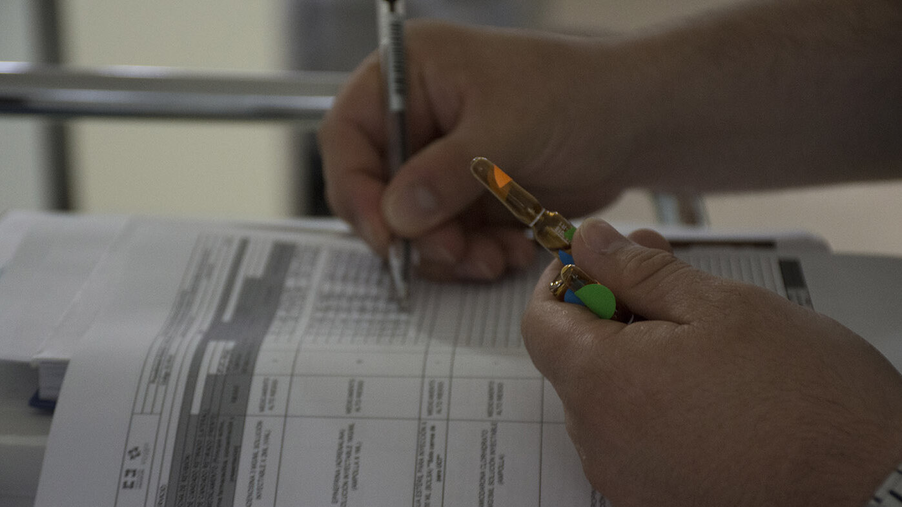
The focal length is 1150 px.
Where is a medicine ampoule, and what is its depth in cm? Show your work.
Location: (527, 209)
Edge pixels: (472, 159), (572, 257)
Apparent size = sqrt((572 - 472)^2 + (257 - 159)^2) = 140 px
Real size: about 4.4 cm
Distance from the camera = focal length * real size / apparent size = 1150 * 4.4 / 140 = 36.1 cm
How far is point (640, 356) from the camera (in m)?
0.330
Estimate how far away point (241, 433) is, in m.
0.368
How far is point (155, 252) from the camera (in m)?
0.432
